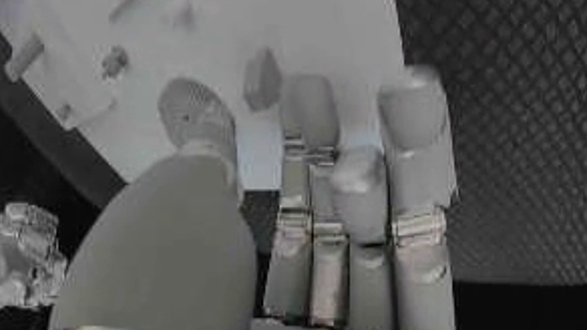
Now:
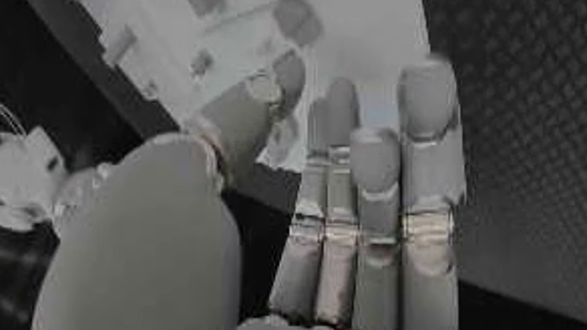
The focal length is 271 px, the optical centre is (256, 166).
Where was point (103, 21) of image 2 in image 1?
[11, 32]
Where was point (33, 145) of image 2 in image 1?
out of view
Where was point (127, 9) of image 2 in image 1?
[33, 9]
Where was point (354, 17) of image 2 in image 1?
out of view
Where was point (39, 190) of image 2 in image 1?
out of view
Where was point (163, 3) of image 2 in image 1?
out of view
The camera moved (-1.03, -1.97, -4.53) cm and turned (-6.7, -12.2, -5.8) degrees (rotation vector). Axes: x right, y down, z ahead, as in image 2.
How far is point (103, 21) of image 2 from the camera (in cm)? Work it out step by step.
Match in image 1: (11, 32)
Lens distortion: too large to triangulate
Estimated depth ≈ 29.3 cm
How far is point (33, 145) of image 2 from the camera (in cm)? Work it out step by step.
Match in image 1: out of view, so can't triangulate
Estimated depth ≈ 29.0 cm
